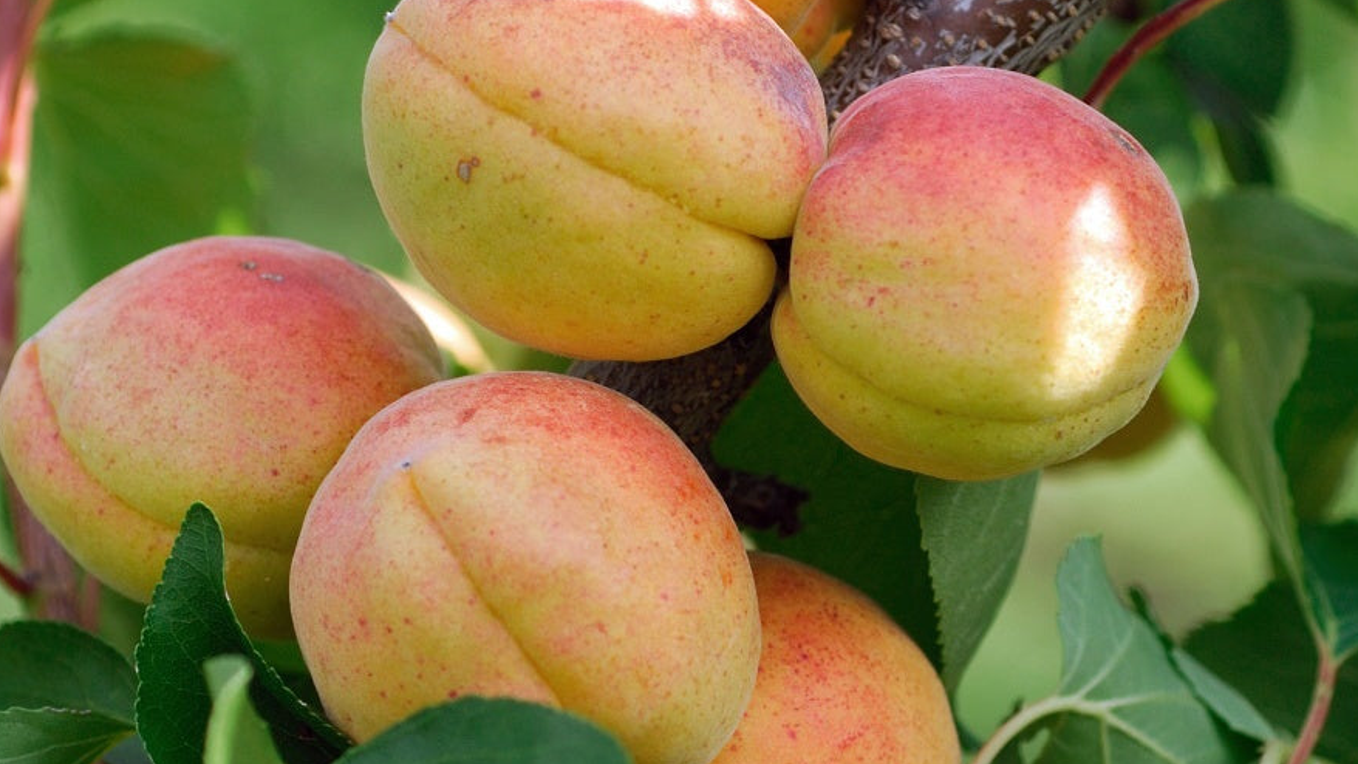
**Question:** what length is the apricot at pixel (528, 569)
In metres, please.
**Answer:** 0.043

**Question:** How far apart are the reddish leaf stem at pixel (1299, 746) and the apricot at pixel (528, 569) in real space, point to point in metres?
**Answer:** 0.106

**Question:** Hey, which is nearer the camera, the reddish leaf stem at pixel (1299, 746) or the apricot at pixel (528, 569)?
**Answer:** apricot

